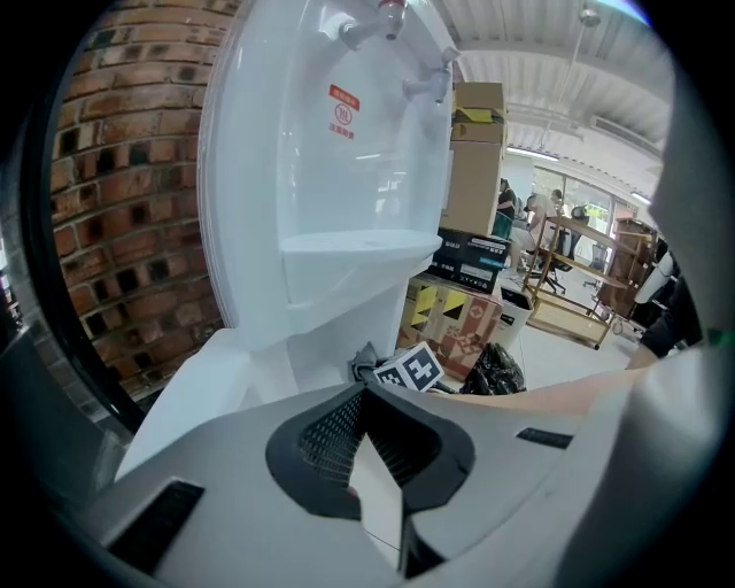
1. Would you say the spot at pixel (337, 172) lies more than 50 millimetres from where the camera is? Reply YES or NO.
YES
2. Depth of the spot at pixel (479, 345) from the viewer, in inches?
about 16.0 inches
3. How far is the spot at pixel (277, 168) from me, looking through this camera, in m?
about 0.065 metres
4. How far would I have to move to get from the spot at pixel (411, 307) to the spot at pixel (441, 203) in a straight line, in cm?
about 28.2 centimetres
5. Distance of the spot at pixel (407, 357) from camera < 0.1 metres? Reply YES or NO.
NO
